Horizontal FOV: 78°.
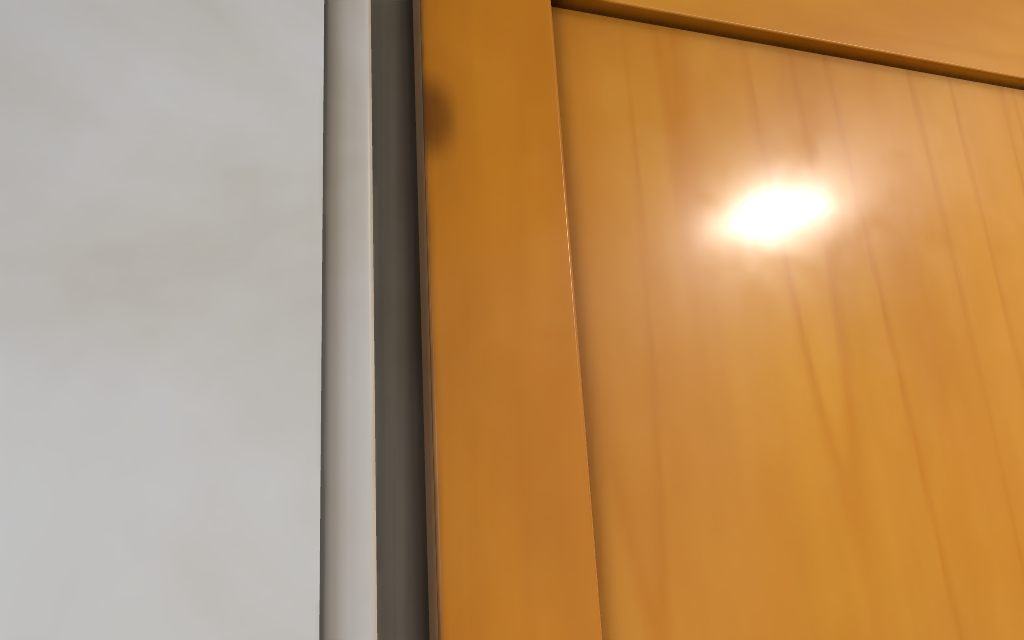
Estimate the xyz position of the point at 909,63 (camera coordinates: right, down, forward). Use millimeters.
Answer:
(218, -141, 349)

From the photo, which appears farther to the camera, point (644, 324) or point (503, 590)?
point (644, 324)

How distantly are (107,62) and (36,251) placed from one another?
0.194 ft

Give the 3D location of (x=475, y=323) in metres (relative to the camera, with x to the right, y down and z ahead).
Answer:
(-0.013, 0.001, 0.234)

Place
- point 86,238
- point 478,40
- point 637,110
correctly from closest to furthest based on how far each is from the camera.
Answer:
point 86,238 < point 478,40 < point 637,110

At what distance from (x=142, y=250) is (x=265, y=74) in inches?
2.60

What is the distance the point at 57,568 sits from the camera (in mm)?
153

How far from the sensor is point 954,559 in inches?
11.29

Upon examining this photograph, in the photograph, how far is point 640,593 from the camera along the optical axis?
0.238 metres

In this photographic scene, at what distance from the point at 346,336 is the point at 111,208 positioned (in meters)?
0.072

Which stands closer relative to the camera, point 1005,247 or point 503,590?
point 503,590

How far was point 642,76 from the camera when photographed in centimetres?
29.4

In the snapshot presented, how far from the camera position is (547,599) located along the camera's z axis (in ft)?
0.719

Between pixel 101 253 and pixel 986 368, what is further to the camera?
pixel 986 368

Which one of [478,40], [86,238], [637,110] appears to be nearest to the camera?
[86,238]

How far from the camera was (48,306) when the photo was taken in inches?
6.50

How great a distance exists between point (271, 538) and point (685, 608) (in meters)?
0.158

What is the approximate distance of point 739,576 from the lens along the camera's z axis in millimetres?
252

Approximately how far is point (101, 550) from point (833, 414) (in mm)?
276

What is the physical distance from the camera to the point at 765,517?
26.2 centimetres

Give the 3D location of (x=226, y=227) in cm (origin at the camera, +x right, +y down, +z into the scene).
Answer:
(-8.2, -2.7, 18.3)

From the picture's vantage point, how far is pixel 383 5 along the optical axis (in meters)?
0.274

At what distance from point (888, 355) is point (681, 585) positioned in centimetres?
15.3
